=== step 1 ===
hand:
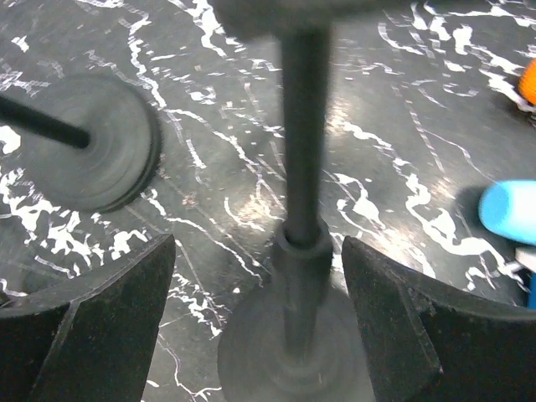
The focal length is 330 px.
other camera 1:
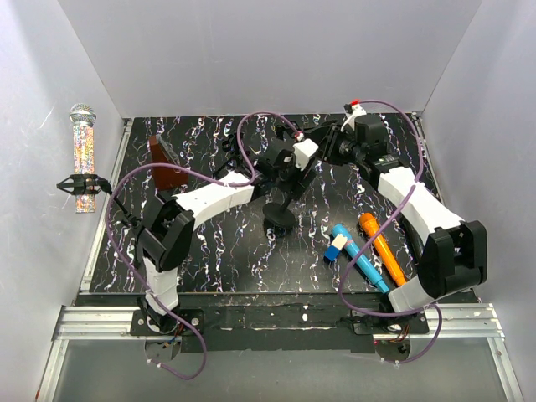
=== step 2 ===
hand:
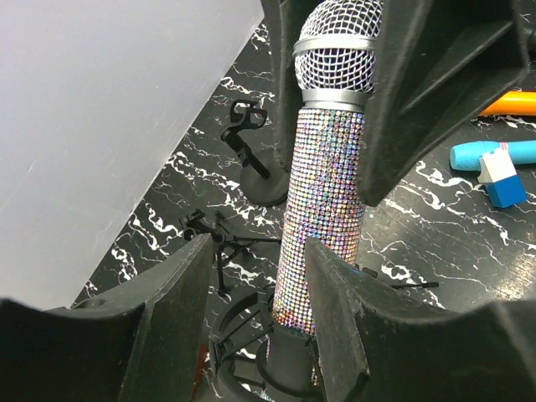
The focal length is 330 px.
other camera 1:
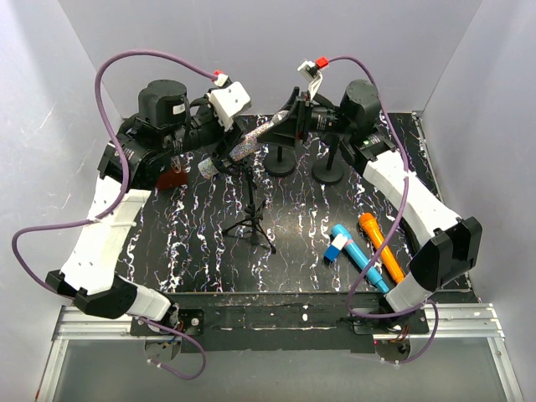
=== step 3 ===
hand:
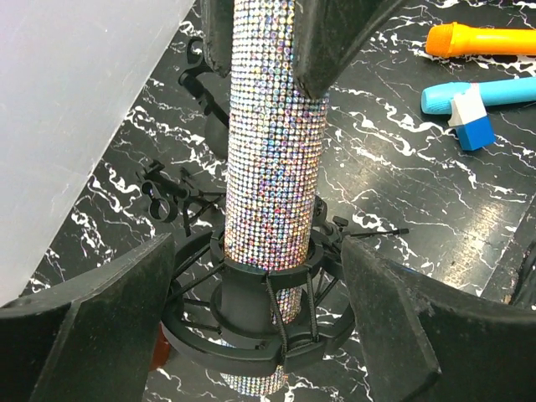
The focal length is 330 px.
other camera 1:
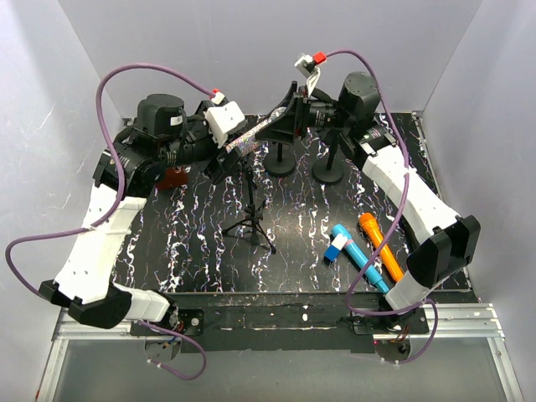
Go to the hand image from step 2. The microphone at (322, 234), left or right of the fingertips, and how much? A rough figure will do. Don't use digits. Right one inch
